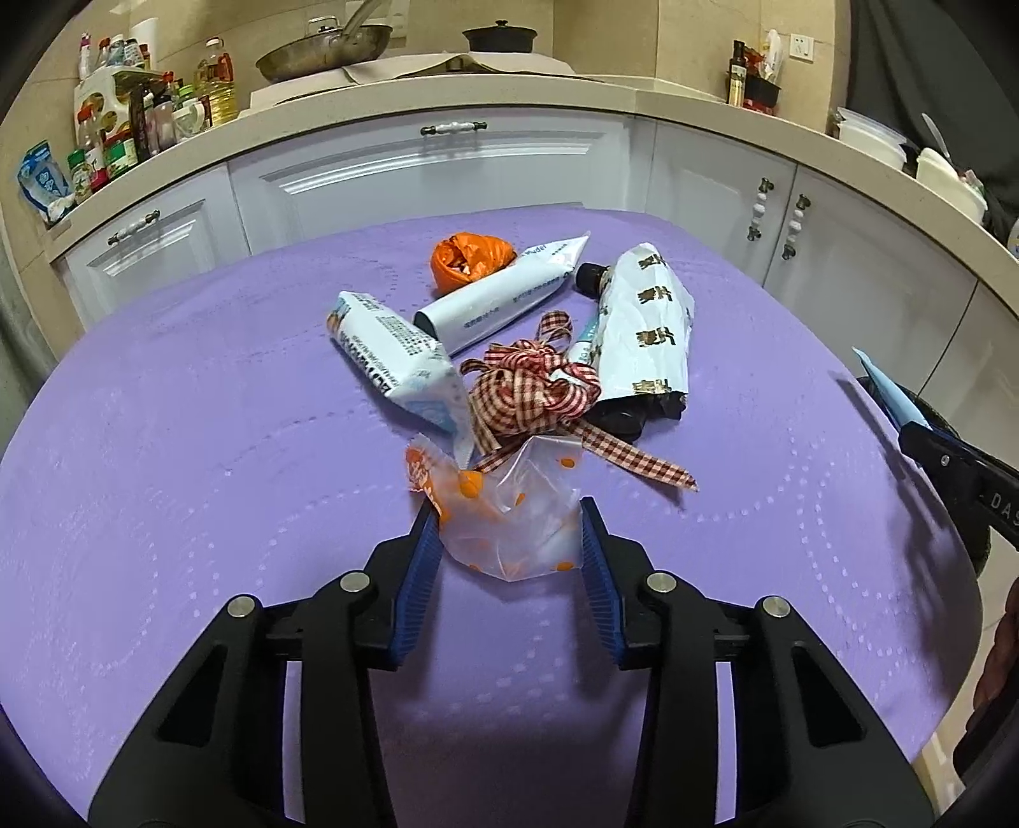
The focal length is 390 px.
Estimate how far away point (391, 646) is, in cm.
6.1
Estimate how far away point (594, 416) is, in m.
0.160
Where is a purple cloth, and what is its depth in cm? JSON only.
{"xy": [203, 452], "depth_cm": 15.3}
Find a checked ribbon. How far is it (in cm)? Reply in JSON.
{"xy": [518, 400], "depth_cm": 13.2}
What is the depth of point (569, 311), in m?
0.231
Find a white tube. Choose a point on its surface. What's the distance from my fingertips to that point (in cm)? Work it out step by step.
Where the fingertips would meet: pixel (512, 514), depth ≈ 13.1 cm
White tube: pixel (469, 314), depth ≈ 19.2 cm
Ahead = object depth − fingertip depth = 19.2 − 13.1 = 6.1 cm
Right of the fingertips ≈ -2.2 cm
Down from the fingertips ≈ -8.3 cm
Straight-line distance = √(ahead² + right² + down²) = √(6.1² + (-2.2)² + (-8.3)²) = 10.5 cm
